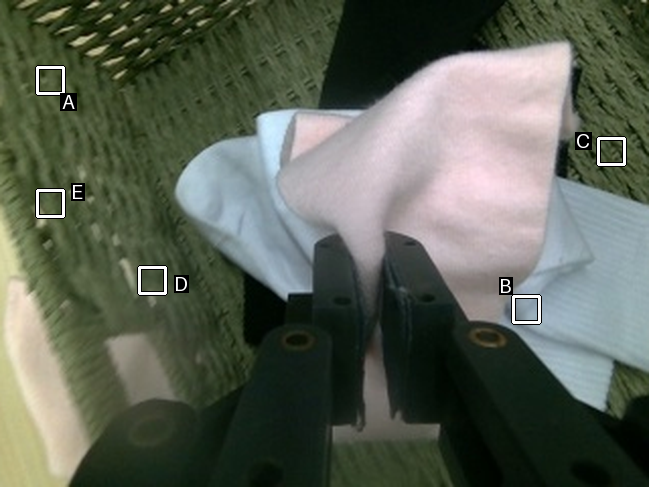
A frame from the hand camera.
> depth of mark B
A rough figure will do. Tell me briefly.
18cm.
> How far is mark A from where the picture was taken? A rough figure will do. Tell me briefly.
Approximately 17cm.
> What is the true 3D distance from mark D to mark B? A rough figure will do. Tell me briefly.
roughly 15cm
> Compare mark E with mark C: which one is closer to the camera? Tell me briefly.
Mark E, by the look of it.
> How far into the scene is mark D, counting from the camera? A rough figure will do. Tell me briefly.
18cm.
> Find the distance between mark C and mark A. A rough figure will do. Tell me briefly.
Approximately 25cm.
